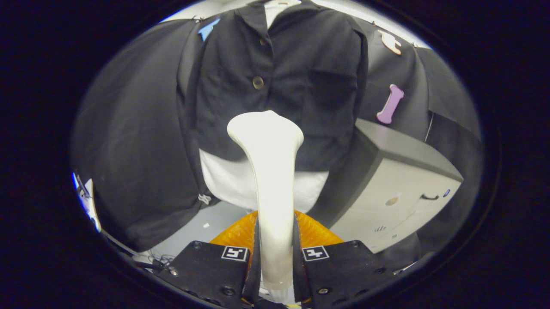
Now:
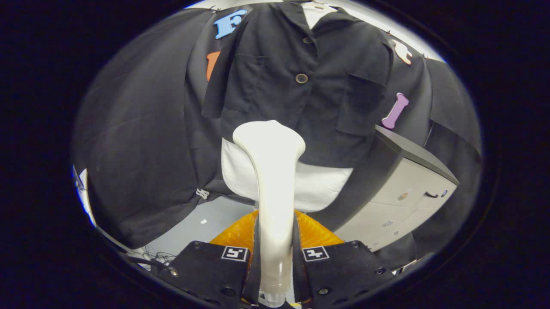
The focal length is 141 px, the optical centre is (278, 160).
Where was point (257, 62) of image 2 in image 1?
[218, 73]
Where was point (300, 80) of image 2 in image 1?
[257, 84]
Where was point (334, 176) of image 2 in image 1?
[308, 181]
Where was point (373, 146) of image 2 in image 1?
[352, 146]
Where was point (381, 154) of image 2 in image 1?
[361, 154]
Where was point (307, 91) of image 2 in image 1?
[263, 95]
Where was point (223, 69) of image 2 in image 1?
[194, 83]
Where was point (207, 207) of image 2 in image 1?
[209, 212]
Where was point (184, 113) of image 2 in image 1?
[179, 122]
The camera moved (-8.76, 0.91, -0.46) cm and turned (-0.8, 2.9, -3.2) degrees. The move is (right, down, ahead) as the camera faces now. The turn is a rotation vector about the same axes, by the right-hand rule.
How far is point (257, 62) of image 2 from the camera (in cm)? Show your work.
Same point in image 1: (218, 73)
Lens distortion: too large to triangulate
Depth by eye ≈ 22.9 cm
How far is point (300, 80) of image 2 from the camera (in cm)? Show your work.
Same point in image 1: (257, 84)
Lens distortion: too large to triangulate
Depth by eye ≈ 23.6 cm
